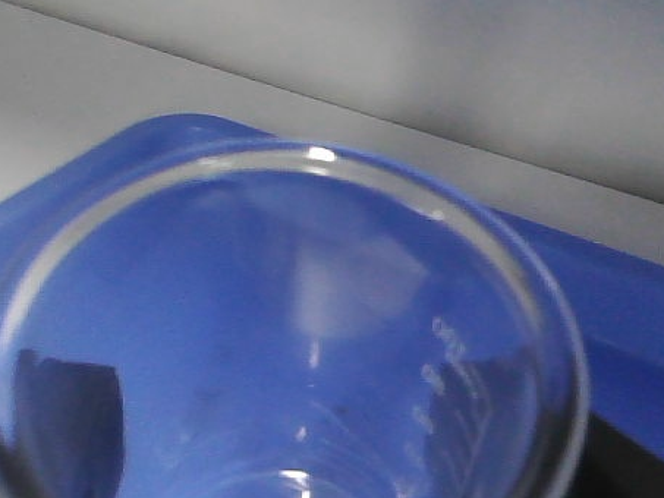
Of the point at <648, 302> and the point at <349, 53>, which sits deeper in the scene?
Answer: the point at <349, 53>
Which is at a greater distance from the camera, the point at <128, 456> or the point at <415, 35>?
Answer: the point at <415, 35>
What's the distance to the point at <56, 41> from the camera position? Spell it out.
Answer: fifty-three centimetres
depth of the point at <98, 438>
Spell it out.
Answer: ten centimetres
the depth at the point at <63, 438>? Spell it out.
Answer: nine centimetres
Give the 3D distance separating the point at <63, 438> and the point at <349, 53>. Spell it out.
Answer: thirty-eight centimetres
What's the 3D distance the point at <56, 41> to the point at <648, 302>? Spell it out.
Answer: forty-four centimetres
